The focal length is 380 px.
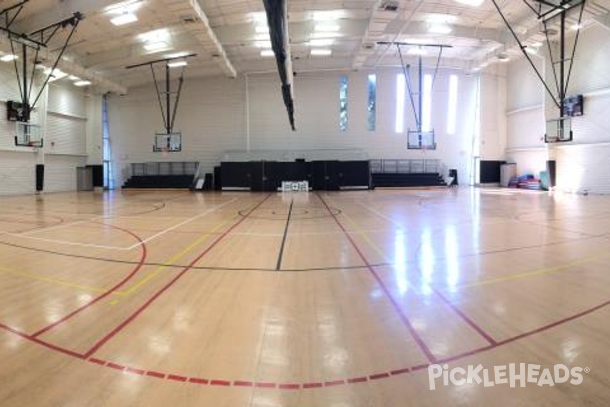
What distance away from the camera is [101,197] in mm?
22031

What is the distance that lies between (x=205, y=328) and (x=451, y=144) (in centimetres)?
2785

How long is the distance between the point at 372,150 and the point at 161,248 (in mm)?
22222

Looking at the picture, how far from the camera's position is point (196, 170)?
28.5m

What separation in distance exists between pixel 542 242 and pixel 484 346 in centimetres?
547

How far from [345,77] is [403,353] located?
26.5 metres

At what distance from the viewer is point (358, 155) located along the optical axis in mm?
27469

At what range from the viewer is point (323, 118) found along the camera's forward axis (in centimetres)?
2759

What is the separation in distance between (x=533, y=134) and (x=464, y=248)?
23212mm

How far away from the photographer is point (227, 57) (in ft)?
77.5

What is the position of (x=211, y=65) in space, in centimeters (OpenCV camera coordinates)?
(-629, -928, 2538)

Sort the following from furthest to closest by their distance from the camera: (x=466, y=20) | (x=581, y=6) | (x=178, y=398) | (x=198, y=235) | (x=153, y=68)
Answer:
(x=153, y=68) → (x=466, y=20) → (x=581, y=6) → (x=198, y=235) → (x=178, y=398)

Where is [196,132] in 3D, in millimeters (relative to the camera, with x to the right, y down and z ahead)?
(-8151, -5389, 28375)

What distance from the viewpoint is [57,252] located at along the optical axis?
697cm

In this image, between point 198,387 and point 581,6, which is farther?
point 581,6

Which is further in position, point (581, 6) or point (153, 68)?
point (153, 68)

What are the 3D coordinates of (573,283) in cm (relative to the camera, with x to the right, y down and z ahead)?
(347, 103, 487)

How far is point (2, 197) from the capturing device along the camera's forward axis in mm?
21672

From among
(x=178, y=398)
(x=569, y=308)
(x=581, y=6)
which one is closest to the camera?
(x=178, y=398)

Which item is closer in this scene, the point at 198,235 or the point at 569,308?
the point at 569,308

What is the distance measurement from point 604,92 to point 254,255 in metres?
21.6

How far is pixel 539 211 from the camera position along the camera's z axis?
12.8 metres

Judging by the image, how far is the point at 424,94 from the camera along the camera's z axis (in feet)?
89.6
